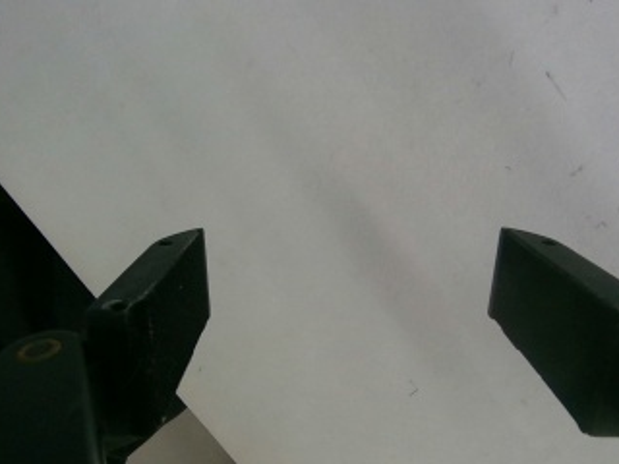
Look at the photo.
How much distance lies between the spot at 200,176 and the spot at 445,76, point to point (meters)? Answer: 0.123m
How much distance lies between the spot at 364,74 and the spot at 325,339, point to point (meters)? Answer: 0.127m
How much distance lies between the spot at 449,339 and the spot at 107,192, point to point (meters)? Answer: 0.183m
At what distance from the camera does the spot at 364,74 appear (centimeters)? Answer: 19.1cm
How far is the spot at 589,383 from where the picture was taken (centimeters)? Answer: 7.2cm
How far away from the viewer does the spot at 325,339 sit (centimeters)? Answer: 20.7cm
